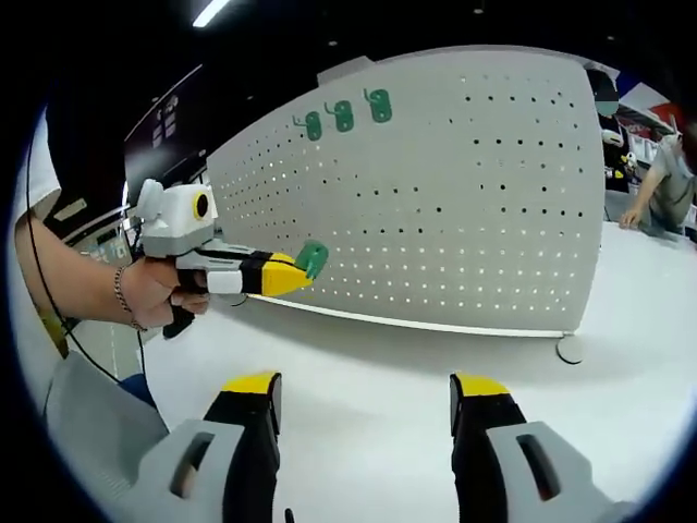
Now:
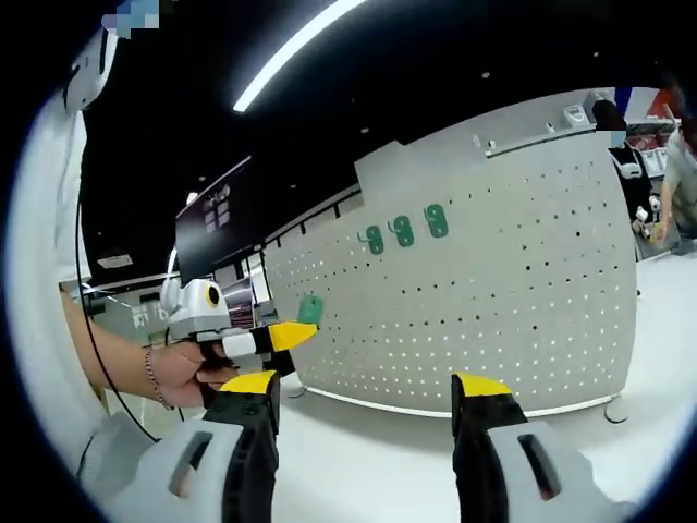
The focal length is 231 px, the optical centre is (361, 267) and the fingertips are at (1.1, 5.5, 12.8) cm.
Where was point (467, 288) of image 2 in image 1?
[411, 198]
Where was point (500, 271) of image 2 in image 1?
[447, 180]
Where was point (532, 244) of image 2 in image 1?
[487, 162]
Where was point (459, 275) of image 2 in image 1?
[401, 173]
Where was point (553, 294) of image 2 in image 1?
[506, 221]
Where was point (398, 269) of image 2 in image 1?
[336, 159]
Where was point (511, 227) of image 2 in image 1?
[465, 138]
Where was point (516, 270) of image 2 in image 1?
[466, 183]
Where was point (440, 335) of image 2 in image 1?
[379, 244]
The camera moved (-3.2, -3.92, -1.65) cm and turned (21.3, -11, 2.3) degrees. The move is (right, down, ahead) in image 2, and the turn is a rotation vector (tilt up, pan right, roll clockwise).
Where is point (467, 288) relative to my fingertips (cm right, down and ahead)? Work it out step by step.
In image 1: (411, 198)
Lens distortion: too large to triangulate
Depth by eye ≈ 27.8 cm
Right of the camera ≈ 13.9 cm
Down from the camera ≈ 2.7 cm
From the fingertips = (right, down, depth) − fingertips = (13.9, 2.7, 27.8) − (1.1, 5.5, 12.8) = (12.8, -2.8, 15.0) cm
If I closed now, would that point be between the fingertips? no
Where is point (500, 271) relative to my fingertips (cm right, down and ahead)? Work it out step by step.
In image 1: (447, 180)
Lens distortion: too large to triangulate
Depth by eye ≈ 24.9 cm
Right of the camera ≈ 17.2 cm
Down from the camera ≈ 0.5 cm
From the fingertips = (right, down, depth) − fingertips = (17.2, 0.5, 24.9) − (1.1, 5.5, 12.8) = (16.1, -5.0, 12.1) cm
If I closed now, would that point be between the fingertips? no
